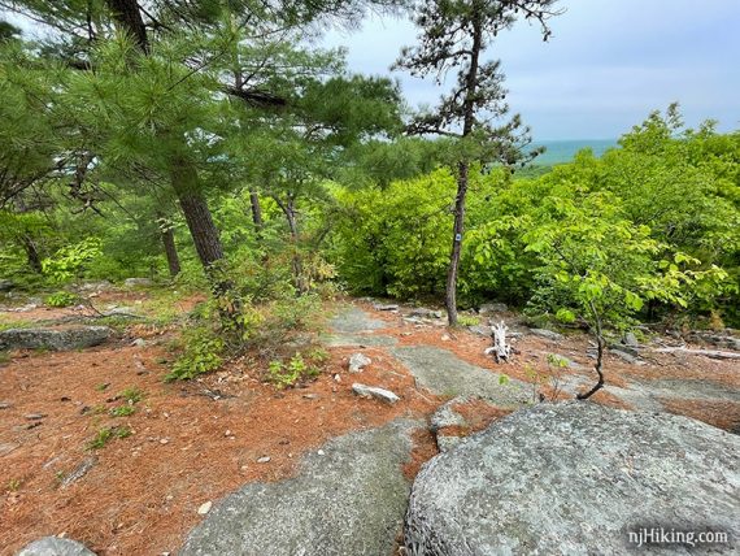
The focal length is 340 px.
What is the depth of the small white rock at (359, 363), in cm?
443.4
